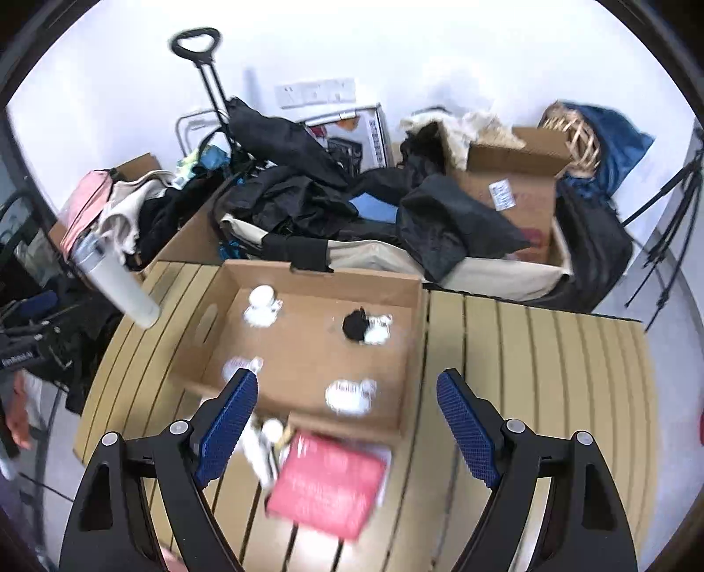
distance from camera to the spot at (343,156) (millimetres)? 699
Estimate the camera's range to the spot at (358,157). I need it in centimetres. 71
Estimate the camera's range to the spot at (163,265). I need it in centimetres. 54
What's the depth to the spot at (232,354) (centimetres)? 38
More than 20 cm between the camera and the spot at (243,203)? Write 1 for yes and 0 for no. 1
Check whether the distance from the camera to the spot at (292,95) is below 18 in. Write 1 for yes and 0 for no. 0
